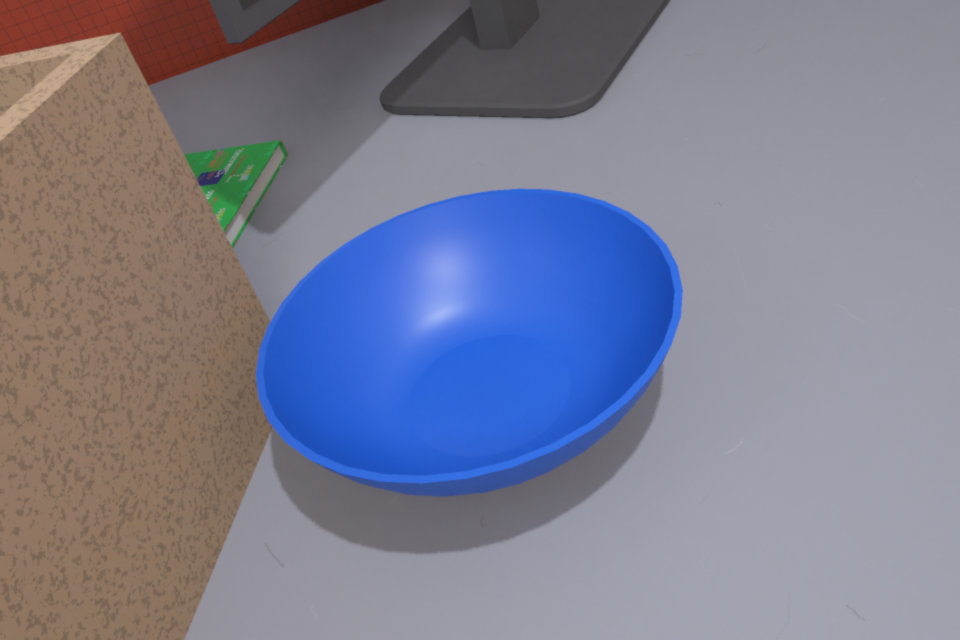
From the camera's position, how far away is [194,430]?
0.32 m

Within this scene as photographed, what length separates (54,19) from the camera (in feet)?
2.36

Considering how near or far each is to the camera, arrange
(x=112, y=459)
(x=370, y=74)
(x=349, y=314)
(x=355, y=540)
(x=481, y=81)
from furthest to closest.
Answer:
(x=370, y=74)
(x=481, y=81)
(x=349, y=314)
(x=355, y=540)
(x=112, y=459)

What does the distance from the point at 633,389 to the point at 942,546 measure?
0.353 feet

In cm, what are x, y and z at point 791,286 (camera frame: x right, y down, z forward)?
(13.8, -1.5, 36.5)

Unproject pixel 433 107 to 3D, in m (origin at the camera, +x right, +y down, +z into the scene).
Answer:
(-0.032, -0.147, 0.569)

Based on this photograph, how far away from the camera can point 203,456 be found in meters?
0.32

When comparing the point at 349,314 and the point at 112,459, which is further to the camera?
the point at 349,314

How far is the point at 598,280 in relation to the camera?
0.36m

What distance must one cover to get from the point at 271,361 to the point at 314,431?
3.5 centimetres

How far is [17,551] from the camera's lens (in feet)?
0.75

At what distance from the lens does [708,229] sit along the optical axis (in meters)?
0.41

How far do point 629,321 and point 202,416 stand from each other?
0.17 m

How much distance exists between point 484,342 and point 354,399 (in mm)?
65

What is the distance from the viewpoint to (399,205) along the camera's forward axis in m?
0.49

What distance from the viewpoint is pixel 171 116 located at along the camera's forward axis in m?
0.69

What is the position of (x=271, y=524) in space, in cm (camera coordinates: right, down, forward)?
(-8.3, 8.2, 32.9)

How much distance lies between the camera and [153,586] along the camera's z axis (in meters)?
0.28

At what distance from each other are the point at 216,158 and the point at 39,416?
0.36 m

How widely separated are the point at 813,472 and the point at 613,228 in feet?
0.42

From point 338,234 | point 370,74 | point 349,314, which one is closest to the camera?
point 349,314

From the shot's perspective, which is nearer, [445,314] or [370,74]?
[445,314]

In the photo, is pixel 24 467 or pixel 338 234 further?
pixel 338 234
